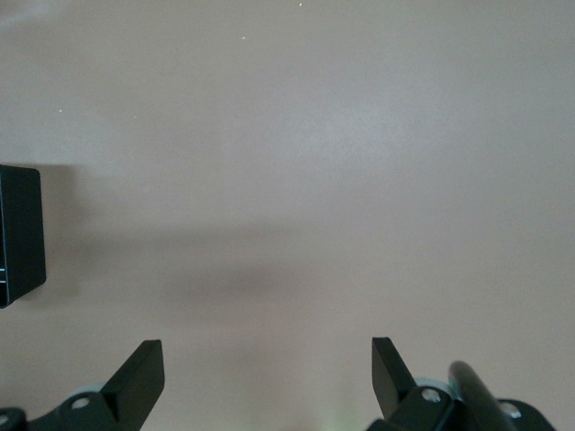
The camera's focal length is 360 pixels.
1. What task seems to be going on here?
No clear task can be made out, as the gripper is just held over a mostly bare surface with nothing in its grasp.
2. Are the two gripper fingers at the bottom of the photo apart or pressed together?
The two gripper fingers are apart, with a wide gap between them.
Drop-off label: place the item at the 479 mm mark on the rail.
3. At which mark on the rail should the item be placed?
The item should be placed at the 479 mm mark.
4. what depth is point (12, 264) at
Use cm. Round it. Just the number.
58
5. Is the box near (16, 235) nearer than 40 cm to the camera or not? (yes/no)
No
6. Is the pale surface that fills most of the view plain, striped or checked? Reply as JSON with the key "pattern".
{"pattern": "plain"}
